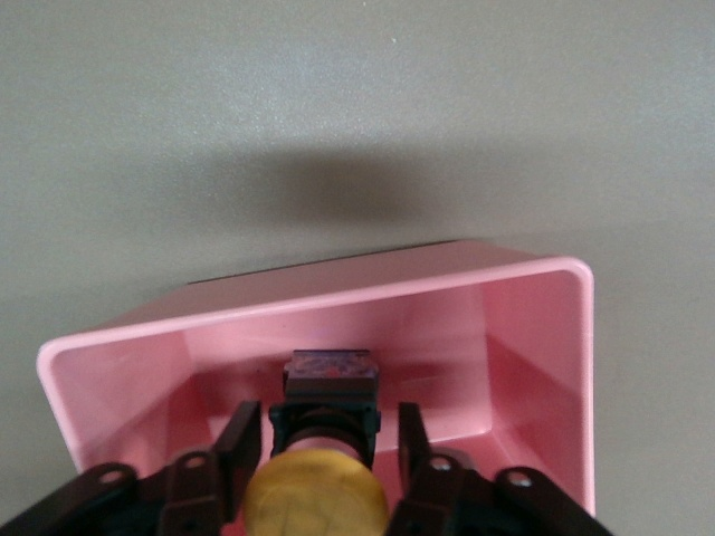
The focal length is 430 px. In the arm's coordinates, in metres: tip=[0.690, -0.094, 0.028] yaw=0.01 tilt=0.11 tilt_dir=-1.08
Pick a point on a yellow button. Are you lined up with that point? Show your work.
Yellow button: at (318, 498)
Going straight down, the gripper lands at: (332, 387)
Error right in the image ≈ -0.002 m
Error up in the image ≈ 0.015 m (measured in the arm's xy plane; from this camera angle, the point appears below the landing spot)
Image right, in the arm's axes = (cos(yaw), sin(yaw)) = (cos(0.01), sin(0.01)) = (1.000, 0.010)
Image up, in the arm's axes = (-sin(yaw), cos(yaw)) = (-0.010, 1.000)
Move = error right × image right + error up × image up = -0.002 × (1.000, 0.010) + 0.015 × (-0.010, 1.000) = (-0.002, 0.015) m
New position = tip + move = (0.690, -0.094) + (-0.002, 0.015) = (0.688, -0.079) m
Length of the move = √((-0.002)² + 0.015²) = 0.015 m
Lined up (within 0.02 m)? 0.015 < 0.02, so yes
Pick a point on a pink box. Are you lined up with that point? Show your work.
Pink box: at (503, 324)
Going straight down, the gripper lands at: (332, 387)
Error right in the image ≈ 0.070 m
Error up in the image ≈ 0.033 m
Image right, in the arm's axes = (cos(yaw), sin(yaw)) = (cos(0.01), sin(0.01)) = (1.000, 0.010)
Image up, in the arm's axes = (-sin(yaw), cos(yaw)) = (-0.010, 1.000)
Move = error right × image right + error up × image up = 0.070 × (1.000, 0.010) + 0.033 × (-0.010, 1.000) = (0.070, 0.034) m
New position = tip + move = (0.690, -0.094) + (0.070, 0.034) = (0.760, -0.060) m
Length of the move = √(0.070² + 0.034²) = 0.078 m
Lined up (within 0.02 m)? 0.078 ≥ 0.02, so no
